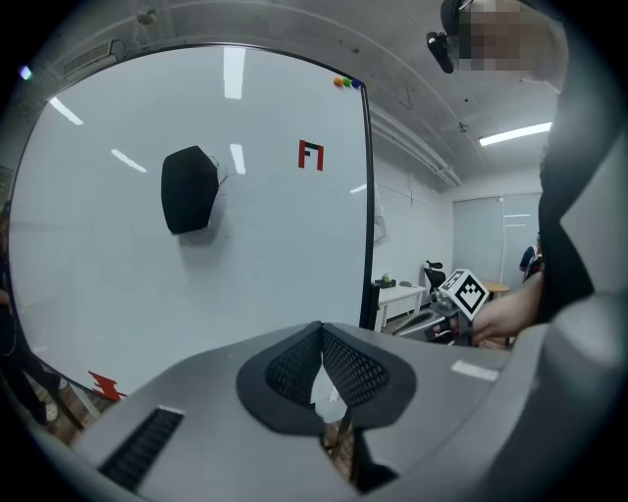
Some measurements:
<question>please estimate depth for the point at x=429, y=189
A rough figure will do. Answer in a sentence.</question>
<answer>Seen from the camera, the point at x=429, y=189 lies at a depth of 2.64 meters.</answer>
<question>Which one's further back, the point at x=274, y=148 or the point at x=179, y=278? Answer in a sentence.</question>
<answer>Between the point at x=274, y=148 and the point at x=179, y=278, the one lying at greater depth is the point at x=274, y=148.</answer>
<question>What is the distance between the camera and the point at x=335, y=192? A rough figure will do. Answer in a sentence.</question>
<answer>The point at x=335, y=192 appears at a camera distance of 0.27 meters.</answer>
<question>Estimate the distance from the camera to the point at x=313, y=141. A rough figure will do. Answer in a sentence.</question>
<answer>The range from the camera to the point at x=313, y=141 is 0.25 meters.</answer>
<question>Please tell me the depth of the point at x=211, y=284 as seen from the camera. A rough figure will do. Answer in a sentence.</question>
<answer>The estimated depth of the point at x=211, y=284 from the camera is 0.19 meters.</answer>
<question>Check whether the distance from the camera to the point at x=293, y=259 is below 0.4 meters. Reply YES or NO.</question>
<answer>YES</answer>
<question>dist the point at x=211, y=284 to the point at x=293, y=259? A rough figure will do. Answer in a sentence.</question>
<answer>The distance separating the point at x=211, y=284 and the point at x=293, y=259 is roughly 0.14 meters.</answer>
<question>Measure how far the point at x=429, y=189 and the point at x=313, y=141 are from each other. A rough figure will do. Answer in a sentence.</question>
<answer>The vector from the point at x=429, y=189 to the point at x=313, y=141 has a length of 3.63 meters.</answer>
